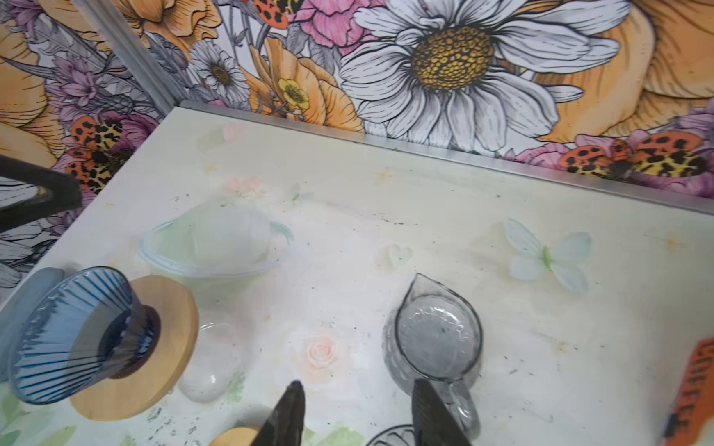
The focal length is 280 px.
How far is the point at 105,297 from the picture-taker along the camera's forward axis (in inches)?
9.80

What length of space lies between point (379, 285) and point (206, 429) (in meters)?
0.262

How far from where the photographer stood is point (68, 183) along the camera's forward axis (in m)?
0.165

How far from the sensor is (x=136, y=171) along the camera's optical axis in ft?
1.828

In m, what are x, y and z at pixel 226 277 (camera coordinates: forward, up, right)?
(0.411, -0.077, -0.195)

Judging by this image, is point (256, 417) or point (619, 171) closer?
point (256, 417)

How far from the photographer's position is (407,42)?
0.375 meters

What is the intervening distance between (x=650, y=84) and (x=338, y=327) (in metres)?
0.438

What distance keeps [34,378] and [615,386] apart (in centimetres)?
52.5

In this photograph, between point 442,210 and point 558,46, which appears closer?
point 558,46

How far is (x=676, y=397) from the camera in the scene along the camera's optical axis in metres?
0.265

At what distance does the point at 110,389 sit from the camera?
23.4 centimetres

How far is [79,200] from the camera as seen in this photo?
6.69 inches

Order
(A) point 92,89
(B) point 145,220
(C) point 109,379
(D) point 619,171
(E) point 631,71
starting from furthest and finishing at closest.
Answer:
(A) point 92,89
(B) point 145,220
(D) point 619,171
(E) point 631,71
(C) point 109,379

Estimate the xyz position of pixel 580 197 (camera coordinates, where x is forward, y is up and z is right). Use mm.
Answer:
(386, 33, 313)

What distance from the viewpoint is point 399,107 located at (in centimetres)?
46.1

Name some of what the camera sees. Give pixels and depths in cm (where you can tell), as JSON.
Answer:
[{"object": "clear bowl", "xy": [215, 245]}, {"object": "grey pitcher", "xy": [437, 338]}, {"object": "blue ribbed dripper", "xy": [76, 331], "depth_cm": 24.1}]

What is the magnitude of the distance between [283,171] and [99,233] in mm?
342
